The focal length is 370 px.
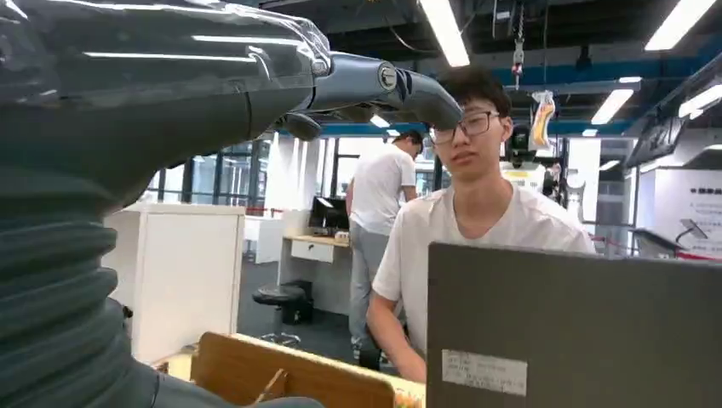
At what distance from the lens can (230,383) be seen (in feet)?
1.00

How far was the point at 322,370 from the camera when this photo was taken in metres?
0.28

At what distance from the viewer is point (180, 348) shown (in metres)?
0.58

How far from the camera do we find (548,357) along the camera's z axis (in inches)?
10.16

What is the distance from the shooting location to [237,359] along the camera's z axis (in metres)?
0.30

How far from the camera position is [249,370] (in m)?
0.30

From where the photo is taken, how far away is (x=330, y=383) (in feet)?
0.90
